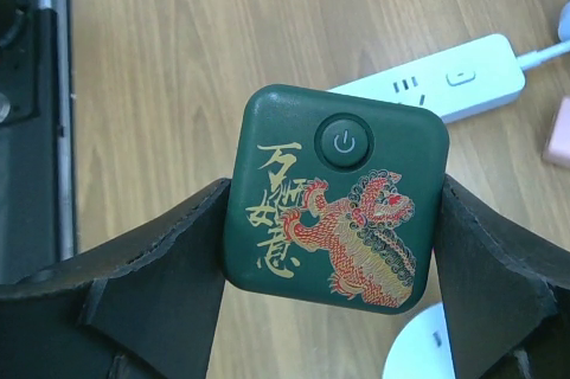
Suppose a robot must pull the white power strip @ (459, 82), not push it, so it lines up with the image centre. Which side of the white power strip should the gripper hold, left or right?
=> Left
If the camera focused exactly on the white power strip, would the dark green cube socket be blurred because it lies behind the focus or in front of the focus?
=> In front of the focus
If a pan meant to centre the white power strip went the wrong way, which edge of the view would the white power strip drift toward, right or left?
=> Right
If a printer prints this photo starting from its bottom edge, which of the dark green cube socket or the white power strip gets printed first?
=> The dark green cube socket
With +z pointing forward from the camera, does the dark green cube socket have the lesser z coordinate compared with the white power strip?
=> Yes
